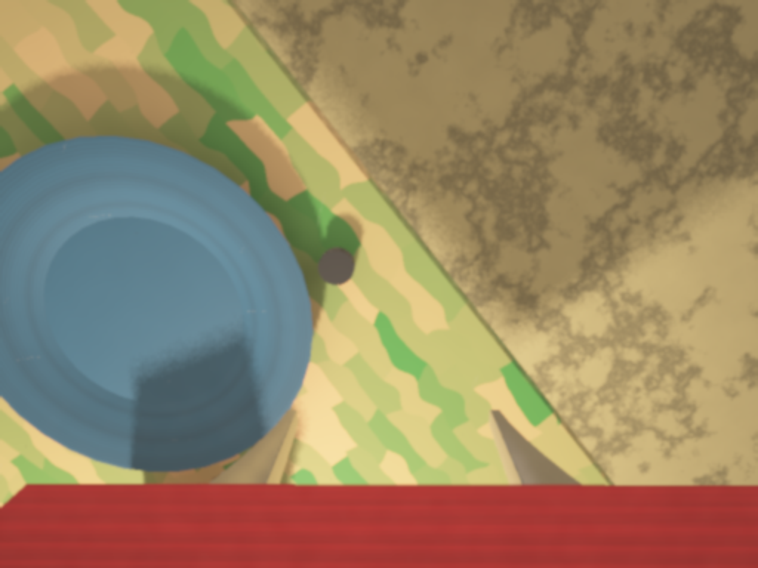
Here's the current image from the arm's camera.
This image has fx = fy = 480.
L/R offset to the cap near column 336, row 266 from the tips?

Left by 4.0 centimeters

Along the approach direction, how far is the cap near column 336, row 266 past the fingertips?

~20.1 centimeters

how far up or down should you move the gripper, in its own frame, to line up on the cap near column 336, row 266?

Up by 0.2 centimeters

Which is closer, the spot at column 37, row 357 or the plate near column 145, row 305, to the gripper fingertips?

The plate near column 145, row 305

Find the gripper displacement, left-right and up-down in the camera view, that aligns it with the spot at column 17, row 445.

Left by 32.2 centimeters and down by 16.2 centimeters

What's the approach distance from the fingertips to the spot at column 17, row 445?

~21.9 centimeters

